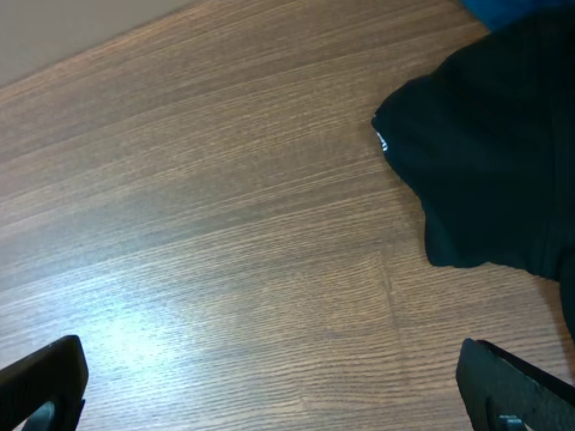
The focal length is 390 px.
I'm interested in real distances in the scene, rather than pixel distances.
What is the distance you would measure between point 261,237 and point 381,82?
0.159m

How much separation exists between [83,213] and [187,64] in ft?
0.560

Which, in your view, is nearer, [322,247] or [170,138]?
[322,247]

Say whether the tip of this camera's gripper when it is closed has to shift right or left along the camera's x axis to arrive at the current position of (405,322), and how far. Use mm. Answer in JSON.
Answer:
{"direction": "right", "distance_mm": 84}

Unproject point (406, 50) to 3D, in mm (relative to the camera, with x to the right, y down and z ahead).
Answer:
(97, -134, 316)

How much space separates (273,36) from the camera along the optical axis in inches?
13.76

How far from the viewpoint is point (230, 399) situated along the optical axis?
11.24 inches

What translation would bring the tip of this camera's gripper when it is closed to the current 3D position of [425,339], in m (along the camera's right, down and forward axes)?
(0.096, 0.050, 0.170)

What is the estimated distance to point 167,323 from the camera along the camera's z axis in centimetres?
31.0

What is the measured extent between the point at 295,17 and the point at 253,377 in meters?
0.307

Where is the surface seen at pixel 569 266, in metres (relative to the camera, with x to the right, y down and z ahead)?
(0.175, 0.032, 0.243)

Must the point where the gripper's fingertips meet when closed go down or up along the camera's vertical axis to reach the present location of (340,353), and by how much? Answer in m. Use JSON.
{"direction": "down", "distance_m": 0.063}

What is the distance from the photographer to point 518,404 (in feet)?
0.245

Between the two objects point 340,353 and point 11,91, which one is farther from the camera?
point 11,91

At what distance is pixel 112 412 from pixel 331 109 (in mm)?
301

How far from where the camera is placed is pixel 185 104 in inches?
13.98

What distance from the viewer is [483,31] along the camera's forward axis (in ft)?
1.000

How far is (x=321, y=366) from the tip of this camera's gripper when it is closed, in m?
0.197

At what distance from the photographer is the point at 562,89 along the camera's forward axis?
0.258 metres

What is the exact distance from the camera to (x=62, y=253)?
350mm

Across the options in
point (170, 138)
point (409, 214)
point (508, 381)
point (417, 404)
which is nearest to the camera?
point (508, 381)

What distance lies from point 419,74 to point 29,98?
392 millimetres

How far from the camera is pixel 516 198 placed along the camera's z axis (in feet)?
0.837

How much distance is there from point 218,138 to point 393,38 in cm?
16.9

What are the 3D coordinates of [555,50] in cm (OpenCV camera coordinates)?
(17.8, -11.0, 25.9)

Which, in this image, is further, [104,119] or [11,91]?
[11,91]

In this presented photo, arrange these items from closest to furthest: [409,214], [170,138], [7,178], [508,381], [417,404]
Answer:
[508,381]
[417,404]
[409,214]
[170,138]
[7,178]
